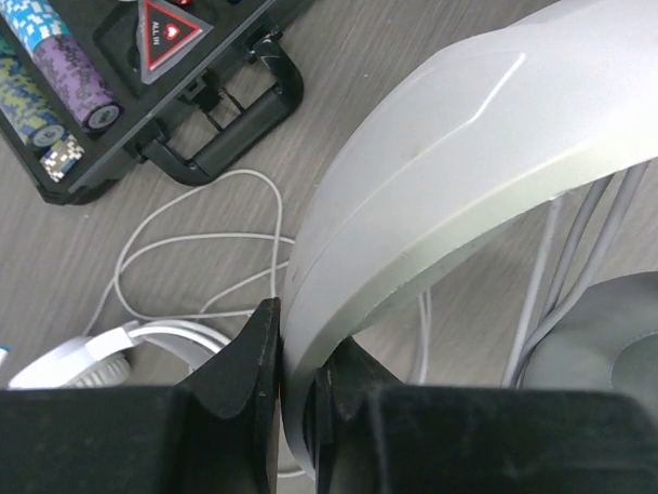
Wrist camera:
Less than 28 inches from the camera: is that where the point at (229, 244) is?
yes

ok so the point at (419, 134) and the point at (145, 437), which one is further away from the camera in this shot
My answer is the point at (419, 134).

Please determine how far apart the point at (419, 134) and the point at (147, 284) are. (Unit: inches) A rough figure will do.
Close to 16 inches.

